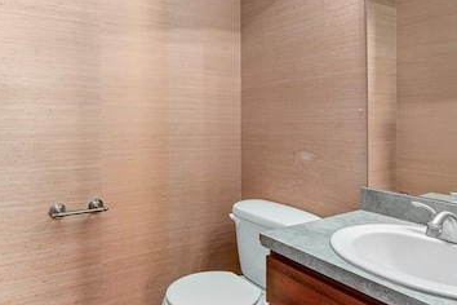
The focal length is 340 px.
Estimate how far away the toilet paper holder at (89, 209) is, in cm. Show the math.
Edges: (48, 213), (106, 205)
True size ≈ 26.5 cm
Size in the image = √((106 − 48)² + (213 − 205)²) = 59 px
Distance = focal length × true size / size in the image = 340 × 26.5 / 59 = 152.7 cm
